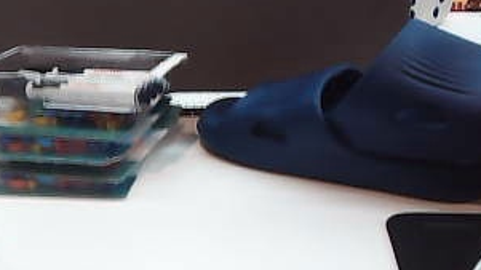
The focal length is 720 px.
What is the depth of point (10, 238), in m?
0.53
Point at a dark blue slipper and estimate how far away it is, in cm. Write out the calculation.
Position in the image: (443, 96)
Endpoints: (442, 162), (480, 44)
Size in pixels = sqrt((480 - 442)^2 + (162 - 44)^2) = 124 px
Physical size ≈ 9.6 cm
Depth = focal length * physical size / size in pixels = 720 * 9.6 / 124 = 55.7 cm
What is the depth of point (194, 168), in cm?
63.9
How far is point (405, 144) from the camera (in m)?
0.55
